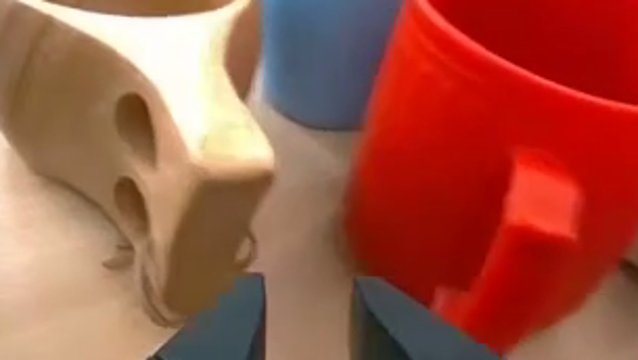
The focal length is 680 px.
Depth difference? point (15,262) vs. point (611,172). Roughly is fine.

The camera's distance to point (15,262) is greater than its distance to point (611,172) by 33 mm.

distance camera the tan wooden cup @ (130,91)
Roughly is fine.

The tan wooden cup @ (130,91) sits 163 mm from the camera.

I wonder if point (266,107) is further away from the camera than point (47,189). Reply YES or NO.

YES.

I'd like the distance from the camera to point (84,15). Roughly is fine.

The camera sees point (84,15) at a depth of 172 mm.

Out of point (180,107) and point (293,103), which is closer in?

From the camera's viewpoint, the closer of point (180,107) and point (293,103) is point (180,107).

Judging from the image, how far is point (15,262) from point (84,15)? Roughly is fine.

The vector from point (15,262) to point (84,15) has a length of 73 mm.

